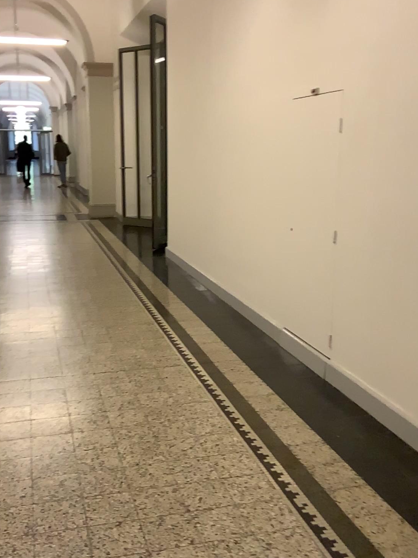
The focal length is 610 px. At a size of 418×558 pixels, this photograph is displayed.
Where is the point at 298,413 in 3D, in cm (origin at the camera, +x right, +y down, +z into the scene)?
(49, 73, 335)

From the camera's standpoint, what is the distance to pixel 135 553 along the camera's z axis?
2184 millimetres

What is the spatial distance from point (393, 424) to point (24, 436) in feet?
6.12

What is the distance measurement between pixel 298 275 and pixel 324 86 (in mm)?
1260

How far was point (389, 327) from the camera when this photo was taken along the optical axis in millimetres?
3173

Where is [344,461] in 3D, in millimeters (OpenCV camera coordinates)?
(620, 838, 2835)

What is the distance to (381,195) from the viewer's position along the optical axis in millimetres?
3169

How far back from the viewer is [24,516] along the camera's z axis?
238cm

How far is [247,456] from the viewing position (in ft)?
9.46

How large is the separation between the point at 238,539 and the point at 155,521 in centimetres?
33

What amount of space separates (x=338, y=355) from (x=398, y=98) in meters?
1.55

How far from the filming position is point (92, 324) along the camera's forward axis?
4877 mm

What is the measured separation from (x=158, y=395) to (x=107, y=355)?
0.77m

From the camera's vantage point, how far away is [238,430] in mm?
3148

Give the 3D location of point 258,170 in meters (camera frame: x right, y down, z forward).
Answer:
(0.39, -0.86, 4.82)

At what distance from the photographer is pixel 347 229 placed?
139 inches

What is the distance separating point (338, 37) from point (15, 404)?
277 centimetres

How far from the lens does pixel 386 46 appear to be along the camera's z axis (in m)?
3.04
